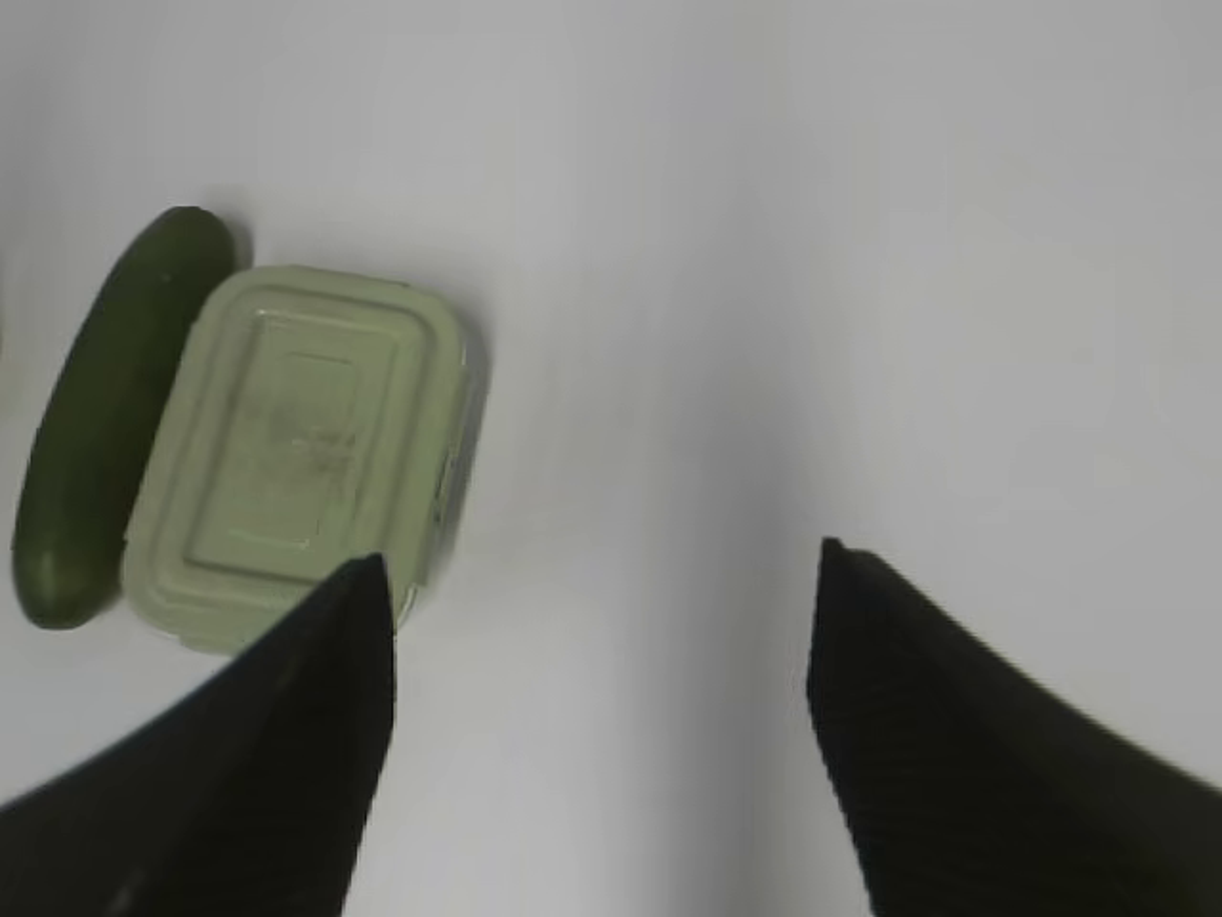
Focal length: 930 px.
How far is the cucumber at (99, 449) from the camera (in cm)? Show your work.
True size ≈ 17.5 cm
Edge pixels: (35, 623), (191, 206)
Size in the image = √((191 − 35)² + (623 − 206)²) = 445 px
Distance from the camera = focal length × true size / size in the image = 930 × 17.5 / 445 = 36.6 cm
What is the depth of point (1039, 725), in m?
0.080
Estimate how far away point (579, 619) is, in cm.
38.7
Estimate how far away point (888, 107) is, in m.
0.459
